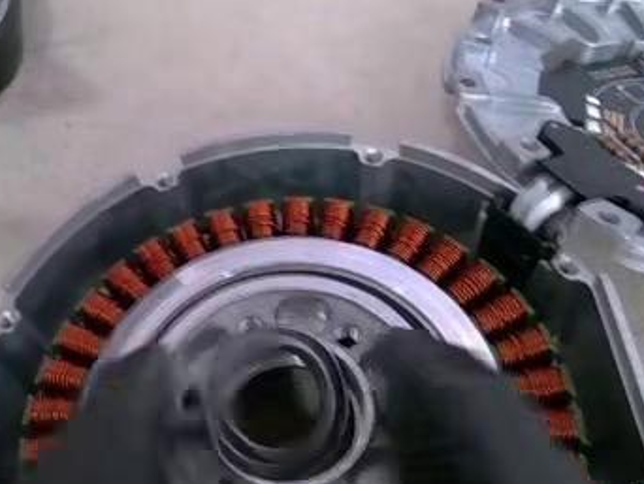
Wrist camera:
Input: Is the distance from the camera to the spot at pixel x=513, y=19 greater than the distance to the spot at pixel x=501, y=215? Return a boolean.
Output: True
Input: Need depth of the spot at pixel x=336, y=385 from the camera. (Unit: centimetres) Leave out the unit.
Output: 10.3
Input: In this picture, how far from the camera is the spot at pixel x=396, y=294? (Unit: centimetres) Leave out the unit.
Output: 11.3
Input: Could you estimate how far the spot at pixel x=132, y=80 is from the camera? (Unit: centimetres) Leave out the unit.
Output: 16.0
